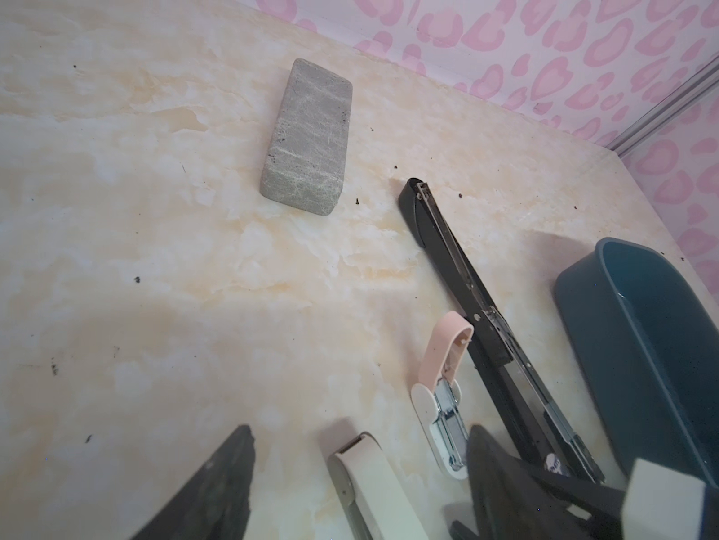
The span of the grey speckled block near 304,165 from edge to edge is 64 mm.
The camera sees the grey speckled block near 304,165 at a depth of 248 mm.
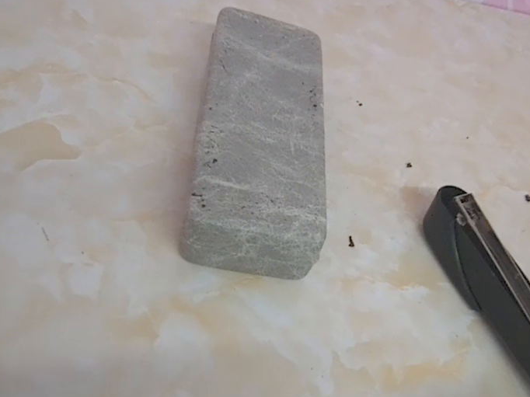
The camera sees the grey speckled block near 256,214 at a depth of 238 mm.
